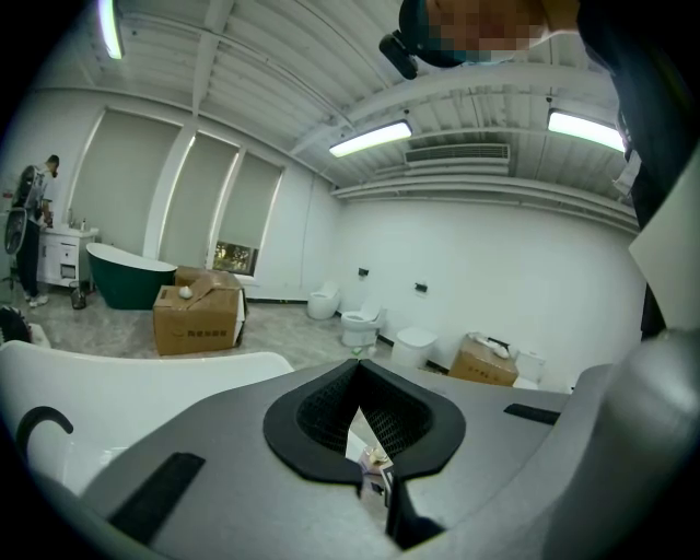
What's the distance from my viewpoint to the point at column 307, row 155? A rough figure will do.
approx. 247 centimetres
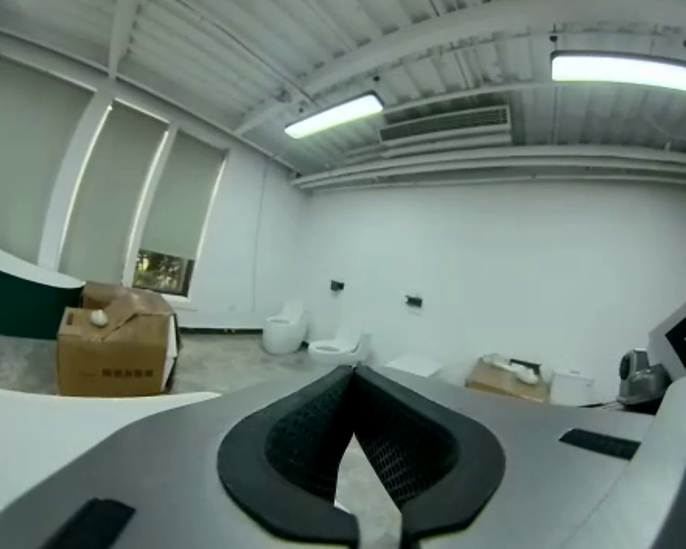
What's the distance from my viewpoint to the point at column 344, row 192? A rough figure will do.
approx. 335 centimetres
